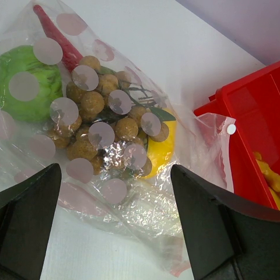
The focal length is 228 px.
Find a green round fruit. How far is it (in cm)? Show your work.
Pixel: (7, 100)
Endpoints: (8, 112), (38, 60)
Apparent size = sqrt((38 - 8)^2 + (112 - 60)^2) = 60 px
True size ≈ 5.4 cm
Distance = focal length * true size / apparent size = 228 * 5.4 / 60 = 20.5 cm
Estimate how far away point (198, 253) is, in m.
0.103
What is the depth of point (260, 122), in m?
0.555
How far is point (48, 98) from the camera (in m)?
0.206
